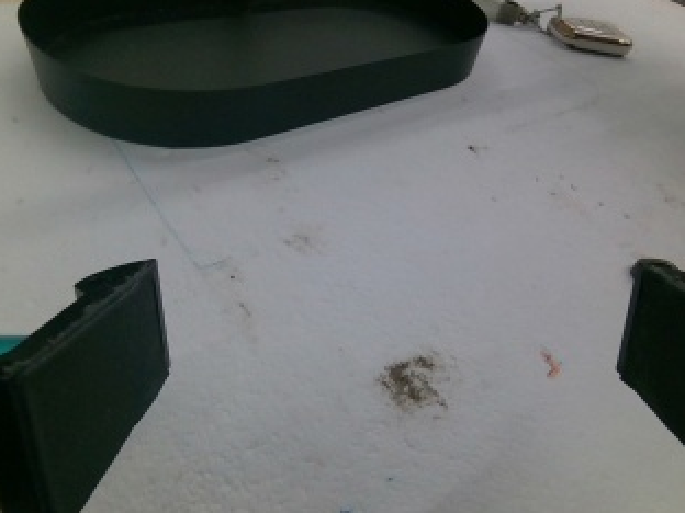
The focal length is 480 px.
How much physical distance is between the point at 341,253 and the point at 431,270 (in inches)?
1.53

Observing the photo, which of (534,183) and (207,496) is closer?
(207,496)

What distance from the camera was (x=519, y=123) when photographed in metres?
0.303

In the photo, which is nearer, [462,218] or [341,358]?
[341,358]

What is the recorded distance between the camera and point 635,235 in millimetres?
242

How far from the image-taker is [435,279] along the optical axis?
199 mm

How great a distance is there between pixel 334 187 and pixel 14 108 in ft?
0.532

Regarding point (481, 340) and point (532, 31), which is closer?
point (481, 340)

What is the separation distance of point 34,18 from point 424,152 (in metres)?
0.219

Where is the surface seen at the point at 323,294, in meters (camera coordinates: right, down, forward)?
(-0.007, 0.015, 0.184)

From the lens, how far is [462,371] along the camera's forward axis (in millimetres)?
170

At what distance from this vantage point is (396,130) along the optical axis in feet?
0.899

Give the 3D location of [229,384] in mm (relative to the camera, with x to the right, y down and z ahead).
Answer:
(-36, 41, 153)

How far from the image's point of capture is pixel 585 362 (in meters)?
0.181

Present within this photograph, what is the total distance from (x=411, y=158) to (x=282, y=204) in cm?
8.2

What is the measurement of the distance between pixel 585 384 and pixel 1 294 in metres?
0.209

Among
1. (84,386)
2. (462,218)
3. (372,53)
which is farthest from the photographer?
(372,53)

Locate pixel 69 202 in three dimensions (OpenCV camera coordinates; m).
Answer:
(-0.112, -0.022, 0.195)

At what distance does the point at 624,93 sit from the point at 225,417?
1.248 ft

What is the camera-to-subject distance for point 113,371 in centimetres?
7.2

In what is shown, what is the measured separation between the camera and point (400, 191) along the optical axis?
0.235 m

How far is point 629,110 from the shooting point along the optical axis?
0.344 m

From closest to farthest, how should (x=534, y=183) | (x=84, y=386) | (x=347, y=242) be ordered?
(x=84, y=386) → (x=347, y=242) → (x=534, y=183)
